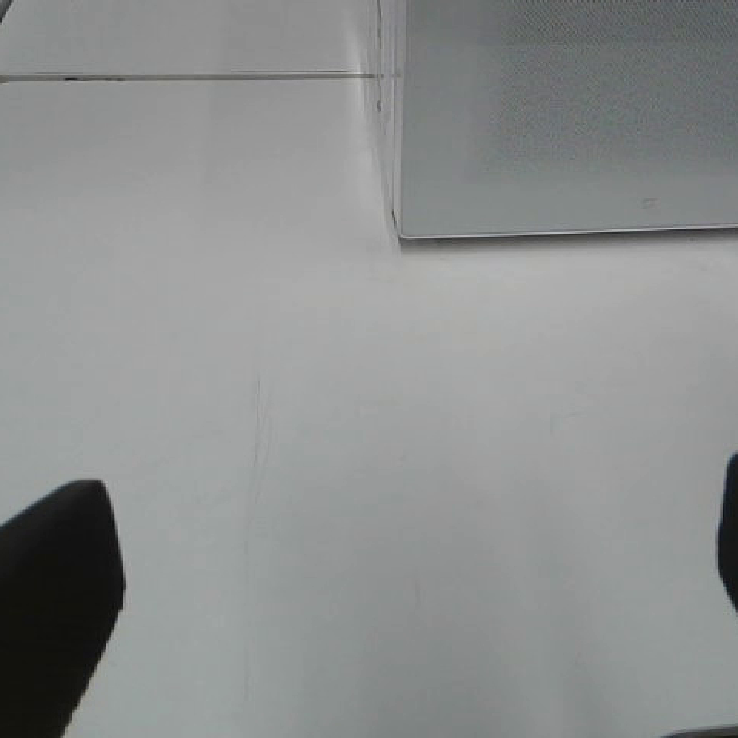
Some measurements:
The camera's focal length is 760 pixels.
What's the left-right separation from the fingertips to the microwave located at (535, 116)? Right by 7.3 cm.
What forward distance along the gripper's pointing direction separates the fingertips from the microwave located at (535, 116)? Around 37.9 cm.
